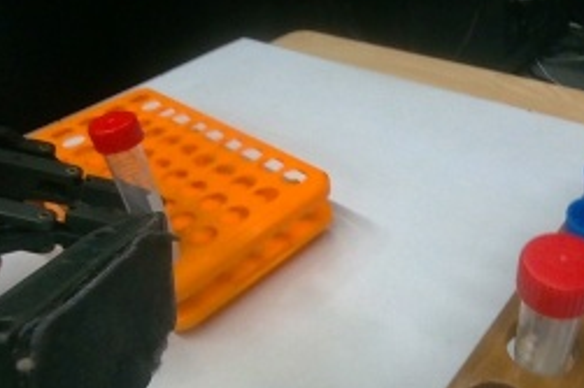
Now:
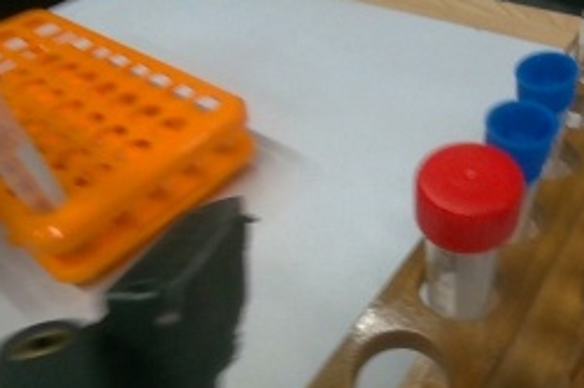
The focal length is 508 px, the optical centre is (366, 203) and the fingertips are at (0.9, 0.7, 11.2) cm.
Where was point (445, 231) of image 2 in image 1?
[543, 301]
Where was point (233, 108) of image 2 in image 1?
[319, 181]
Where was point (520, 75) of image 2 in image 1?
out of view
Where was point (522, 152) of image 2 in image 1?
out of view
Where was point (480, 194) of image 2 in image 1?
[571, 274]
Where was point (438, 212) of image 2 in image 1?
[540, 287]
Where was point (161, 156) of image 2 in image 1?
[259, 222]
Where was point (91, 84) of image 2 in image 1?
[193, 156]
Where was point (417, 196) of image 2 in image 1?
[520, 273]
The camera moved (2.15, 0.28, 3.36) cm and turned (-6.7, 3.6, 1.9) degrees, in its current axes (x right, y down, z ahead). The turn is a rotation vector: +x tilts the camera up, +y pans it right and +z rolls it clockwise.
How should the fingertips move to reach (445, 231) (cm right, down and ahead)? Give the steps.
Same point in image 1: (543, 301)
Lens distortion: small
With the camera's turn undone = (543, 301) rotated by (6.7, -3.6, -1.9) degrees = (508, 234)
Disparity in x = 508 - 445 = 63 px
Pixels from centre = 508 - 366 = 142 px
Depth = (focal length * move right - pixels from centre * move ahead) / disparity = (508 * 2.15 - 142 * 3.36) / 63 = (1092.2 - 477.12) / 63 = 615.08 / 63 = 9.8 cm
Right of the camera = (x - centre x) * depth / focal length = (445 - 366) * 9.8 / 508 = 1.5 cm
Down from the camera = (y - centre y) * depth / focal length = (231 - 203) * 9.8 / 508 = 0.5 cm
From the fingertips = (right, down, depth) - fingertips = (1.5, 0.5, 9.8) - (0.9, 0.7, 11.2) = (0.6, -0.2, -1.4) cm
Between the fingers? yes
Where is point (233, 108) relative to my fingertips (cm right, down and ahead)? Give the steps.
Same point in image 1: (319, 181)
Lens distortion: small
With the camera's turn undone = (319, 181) rotated by (6.7, -3.6, -1.9) degrees = (284, 123)
Disparity in x = 284 - 233 = 51 px
Pixels from centre = 284 - 366 = -82 px
Depth = (focal length * move right - pixels from centre * move ahead) / disparity = (508 * 2.15 - (-82) * 3.36) / 51 = (1092.2 - (-275.52)) / 51 = 1367.72 / 51 = 26.8 cm
Right of the camera = (x - centre x) * depth / focal length = (233 - 366) * 26.8 / 508 = -7.0 cm
Down from the camera = (y - centre y) * depth / focal length = (108 - 203) * 26.8 / 508 = -5.0 cm
From the fingertips = (right, down, depth) - fingertips = (-7.0, -5.0, 26.8) - (0.9, 0.7, 11.2) = (-7.9, -5.7, 15.6) cm
Between the fingers? no
